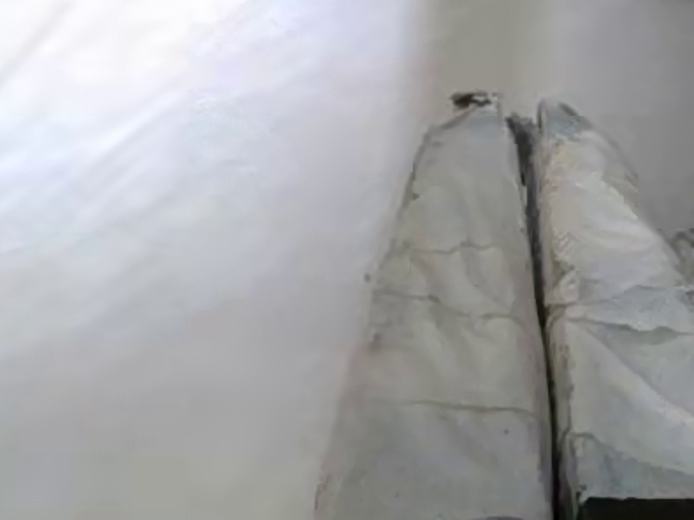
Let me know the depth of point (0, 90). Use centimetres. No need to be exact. 167 centimetres.
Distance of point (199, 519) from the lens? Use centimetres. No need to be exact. 110 centimetres.
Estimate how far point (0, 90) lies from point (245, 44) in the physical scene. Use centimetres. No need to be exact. 38 centimetres.
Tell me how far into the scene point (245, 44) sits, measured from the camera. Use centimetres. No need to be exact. 182 centimetres.
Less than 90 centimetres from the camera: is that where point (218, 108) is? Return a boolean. False
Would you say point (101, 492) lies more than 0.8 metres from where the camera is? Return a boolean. True
